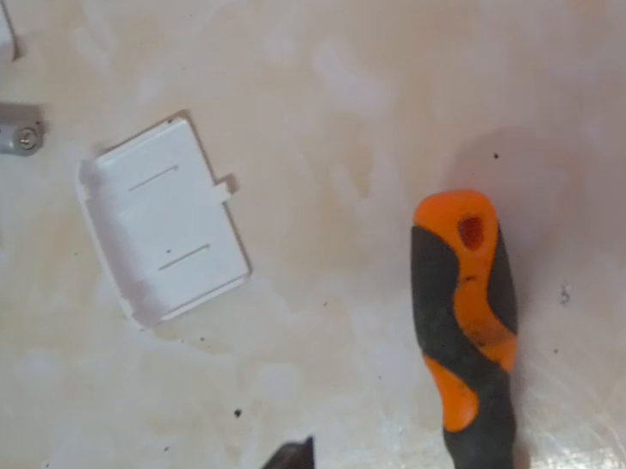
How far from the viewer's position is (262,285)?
0.181 m

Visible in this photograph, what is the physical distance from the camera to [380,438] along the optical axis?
17.3cm

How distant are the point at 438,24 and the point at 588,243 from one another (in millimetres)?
69

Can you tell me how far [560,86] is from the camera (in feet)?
0.456

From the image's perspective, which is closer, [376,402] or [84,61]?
[376,402]

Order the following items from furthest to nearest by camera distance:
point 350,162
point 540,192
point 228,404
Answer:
point 228,404 > point 350,162 > point 540,192

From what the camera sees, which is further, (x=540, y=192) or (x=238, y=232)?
(x=238, y=232)

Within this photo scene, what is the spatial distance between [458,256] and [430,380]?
4.6cm

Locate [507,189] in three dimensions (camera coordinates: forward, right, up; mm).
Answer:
(149, 52, 10)

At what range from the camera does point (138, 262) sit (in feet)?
0.634

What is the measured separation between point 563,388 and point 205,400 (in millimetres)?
104

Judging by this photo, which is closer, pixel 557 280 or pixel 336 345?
pixel 557 280

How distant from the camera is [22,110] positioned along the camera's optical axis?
20.6 centimetres

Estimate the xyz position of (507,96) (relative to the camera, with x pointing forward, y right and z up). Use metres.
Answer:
(0.145, 0.051, 0.034)

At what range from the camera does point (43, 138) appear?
204mm

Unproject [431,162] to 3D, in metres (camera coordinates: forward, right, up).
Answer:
(0.156, 0.033, 0.018)

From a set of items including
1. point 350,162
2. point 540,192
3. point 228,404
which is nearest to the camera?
point 540,192

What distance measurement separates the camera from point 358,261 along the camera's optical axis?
0.554 feet

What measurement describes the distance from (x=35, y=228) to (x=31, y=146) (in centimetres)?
2.4

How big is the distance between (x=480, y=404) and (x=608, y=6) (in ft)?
0.327

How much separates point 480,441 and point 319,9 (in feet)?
0.378

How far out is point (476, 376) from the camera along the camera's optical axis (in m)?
0.137

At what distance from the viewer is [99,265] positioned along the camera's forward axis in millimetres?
202
